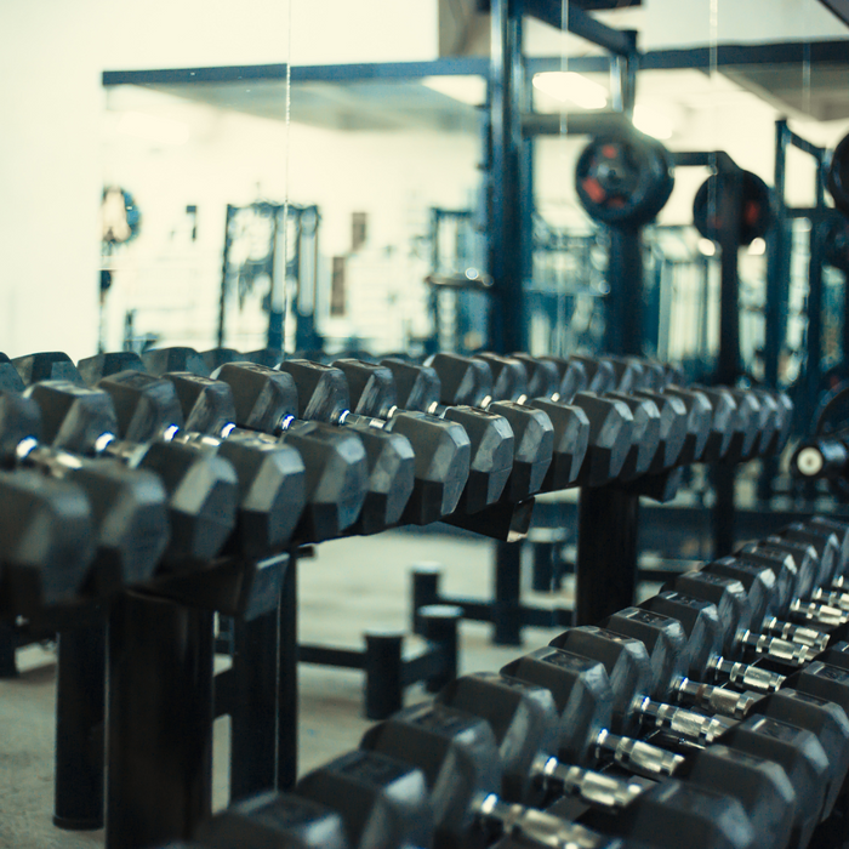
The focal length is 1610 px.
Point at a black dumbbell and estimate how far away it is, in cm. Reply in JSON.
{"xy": [704, 728], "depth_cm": 148.6}
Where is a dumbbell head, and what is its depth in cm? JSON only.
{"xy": [511, 725], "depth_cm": 130.2}
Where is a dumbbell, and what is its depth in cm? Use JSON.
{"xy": [491, 816], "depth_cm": 123.7}
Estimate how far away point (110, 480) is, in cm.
109.2
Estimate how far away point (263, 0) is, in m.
1.852
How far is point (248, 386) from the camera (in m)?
1.454
